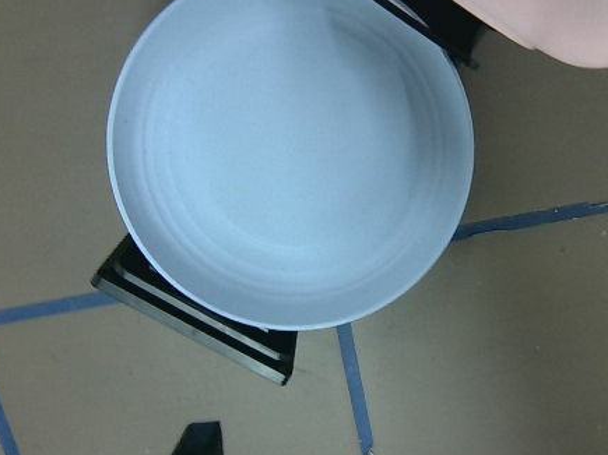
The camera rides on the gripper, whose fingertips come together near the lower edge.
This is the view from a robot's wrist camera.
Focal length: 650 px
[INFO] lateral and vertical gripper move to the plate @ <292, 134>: left by 5.9 centimeters, then up by 7.2 centimeters
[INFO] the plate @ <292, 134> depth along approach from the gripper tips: 24.4 centimeters
